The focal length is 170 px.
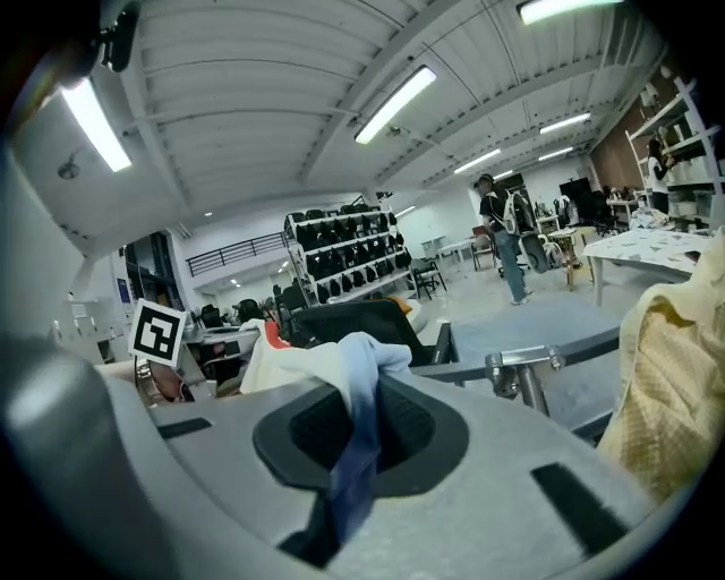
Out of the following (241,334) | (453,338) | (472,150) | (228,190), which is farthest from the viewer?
(472,150)

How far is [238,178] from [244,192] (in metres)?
0.244

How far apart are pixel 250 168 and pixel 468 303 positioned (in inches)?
152.18

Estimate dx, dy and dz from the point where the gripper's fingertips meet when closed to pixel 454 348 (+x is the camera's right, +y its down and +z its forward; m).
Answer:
(0.365, 0.203, 0.495)

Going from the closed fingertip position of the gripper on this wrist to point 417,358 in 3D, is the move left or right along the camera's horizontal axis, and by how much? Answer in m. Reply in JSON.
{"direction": "right", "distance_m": 0.195}

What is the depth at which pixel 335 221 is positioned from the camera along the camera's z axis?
2.532 meters

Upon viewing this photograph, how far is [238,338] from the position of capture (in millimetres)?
194

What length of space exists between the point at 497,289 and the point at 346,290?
2468mm

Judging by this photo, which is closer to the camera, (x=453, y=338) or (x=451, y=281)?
(x=453, y=338)

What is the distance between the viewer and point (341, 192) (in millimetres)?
3348

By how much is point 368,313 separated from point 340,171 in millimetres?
3443

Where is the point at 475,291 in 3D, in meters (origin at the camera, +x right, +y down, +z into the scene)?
(1.961, 0.146, 2.696)

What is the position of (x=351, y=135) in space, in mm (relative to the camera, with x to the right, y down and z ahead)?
(-184, -2191, 2044)

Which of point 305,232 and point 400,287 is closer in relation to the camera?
point 305,232

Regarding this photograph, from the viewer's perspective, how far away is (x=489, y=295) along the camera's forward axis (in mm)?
2324

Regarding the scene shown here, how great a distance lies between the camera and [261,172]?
7.035 feet

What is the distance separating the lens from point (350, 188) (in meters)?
3.343

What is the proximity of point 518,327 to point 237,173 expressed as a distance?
3.333 metres

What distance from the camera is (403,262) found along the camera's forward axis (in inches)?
130.72

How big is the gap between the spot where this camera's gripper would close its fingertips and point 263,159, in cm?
290.9

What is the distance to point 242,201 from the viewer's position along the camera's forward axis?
220.8 centimetres

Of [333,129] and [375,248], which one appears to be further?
[375,248]

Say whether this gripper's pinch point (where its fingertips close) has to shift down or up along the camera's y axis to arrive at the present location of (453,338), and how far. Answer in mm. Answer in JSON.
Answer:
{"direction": "down", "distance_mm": 176}

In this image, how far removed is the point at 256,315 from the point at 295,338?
58.3cm

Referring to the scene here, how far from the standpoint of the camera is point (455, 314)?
87.89 inches

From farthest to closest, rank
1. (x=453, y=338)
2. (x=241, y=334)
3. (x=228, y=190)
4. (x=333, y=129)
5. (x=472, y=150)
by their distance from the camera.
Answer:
1. (x=472, y=150)
2. (x=228, y=190)
3. (x=333, y=129)
4. (x=453, y=338)
5. (x=241, y=334)

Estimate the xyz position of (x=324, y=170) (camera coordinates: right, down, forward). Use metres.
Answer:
(-0.730, -2.085, 2.761)
